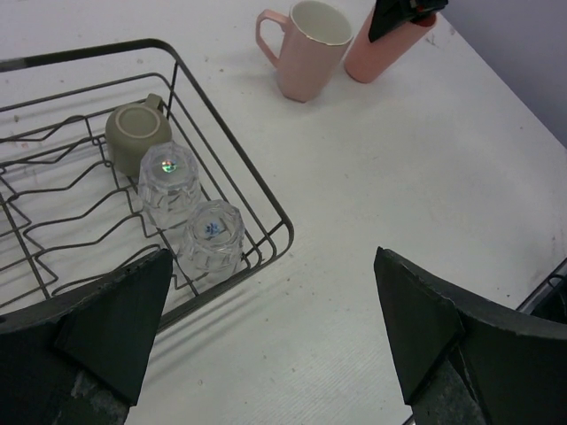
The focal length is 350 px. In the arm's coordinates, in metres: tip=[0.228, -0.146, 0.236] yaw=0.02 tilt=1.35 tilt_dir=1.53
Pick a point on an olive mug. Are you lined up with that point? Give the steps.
Olive mug: at (137, 132)
Spot straight below the gripper: (219, 347)
Error right in the image: about -0.102 m
Error up in the image: about 0.174 m
Image right, in the arm's axes = (cos(yaw), sin(yaw)) = (cos(0.02), sin(0.02)) = (1.000, 0.020)
Image up, in the arm's axes = (-sin(yaw), cos(yaw)) = (-0.020, 1.000)
Move = error right * image right + error up * image up = -0.102 * (1.000, 0.020) + 0.174 * (-0.020, 1.000) = (-0.105, 0.172) m
Goal = tip + move = (0.228, -0.146) + (-0.105, 0.172) = (0.123, 0.026) m
Length of the move = sqrt((-0.105)^2 + 0.172^2) = 0.202 m
Lined up (within 0.02 m)? 0.202 >= 0.02, so no
